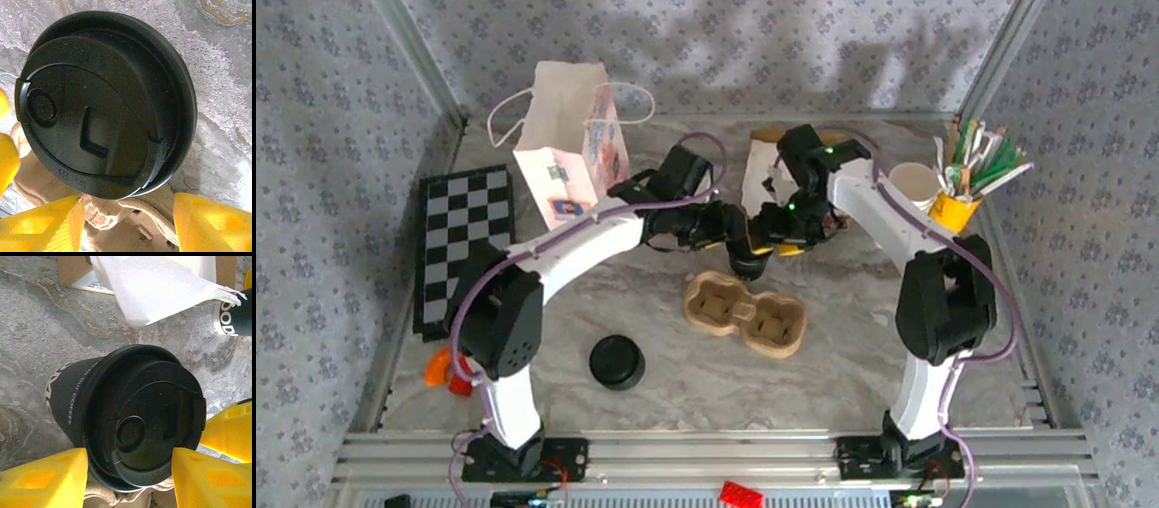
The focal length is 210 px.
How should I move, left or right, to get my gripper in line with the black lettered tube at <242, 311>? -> right
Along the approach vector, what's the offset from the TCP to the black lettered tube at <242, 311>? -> Looks like 9.8 inches.
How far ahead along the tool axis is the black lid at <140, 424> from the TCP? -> The black lid at <140, 424>: 0.9 inches.
